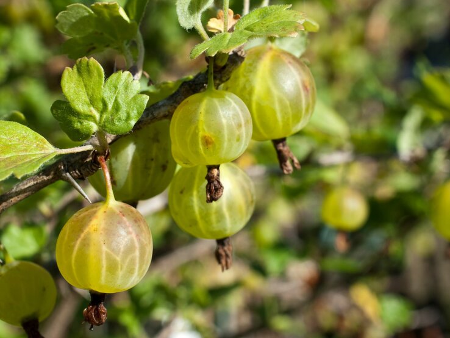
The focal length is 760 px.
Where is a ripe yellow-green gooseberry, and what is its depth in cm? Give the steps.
Location: (105, 246)
Opposite edges: (83, 287), (127, 204)
Apparent size = √((127 - 83)² + (287 - 204)²) = 94 px
Physical size ≈ 1.7 cm
Distance from the camera = focal length · physical size / apparent size = 760 · 1.7 / 94 = 13.7 cm
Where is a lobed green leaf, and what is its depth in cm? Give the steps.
Location: (257, 29)
Opposite edges: (191, 51), (303, 14)
Apparent size = √((303 - 191)² + (51 - 14)²) = 118 px
Physical size ≈ 2.2 cm
Distance from the camera = focal length · physical size / apparent size = 760 · 2.2 / 118 = 14.2 cm
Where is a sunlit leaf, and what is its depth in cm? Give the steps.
Location: (97, 101)
Opposite edges: (56, 101), (146, 101)
Apparent size = 146 - 56 = 90 px
Physical size ≈ 1.7 cm
Distance from the camera = focal length · physical size / apparent size = 760 · 1.7 / 90 = 14.4 cm
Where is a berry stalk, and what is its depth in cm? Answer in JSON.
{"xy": [107, 179], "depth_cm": 13.9}
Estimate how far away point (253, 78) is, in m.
0.154
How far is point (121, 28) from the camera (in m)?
0.157
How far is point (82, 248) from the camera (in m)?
0.135
